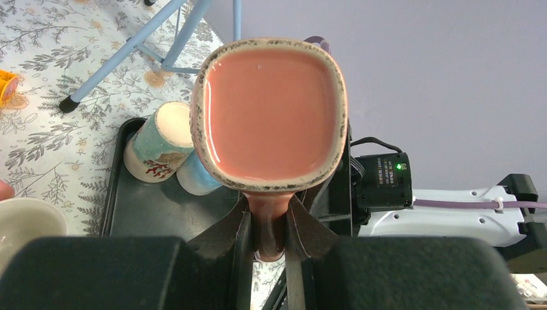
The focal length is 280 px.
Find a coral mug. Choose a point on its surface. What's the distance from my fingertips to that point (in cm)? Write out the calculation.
Where the fingertips would meet: at (270, 193), depth ≈ 14.9 cm
Coral mug: at (268, 114), depth ≈ 8.9 cm
Forward = object depth − fingertip depth = 8.9 − 14.9 = -6.0 cm
Right of the fingertips ≈ 0.0 cm
Down from the fingertips ≈ -3.3 cm
Straight-line distance = √(forward² + right² + down²) = √((-6.0)² + 0.0² + (-3.3)²) = 6.8 cm
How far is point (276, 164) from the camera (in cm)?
9.1
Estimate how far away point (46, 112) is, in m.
0.417
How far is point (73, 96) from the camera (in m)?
0.418
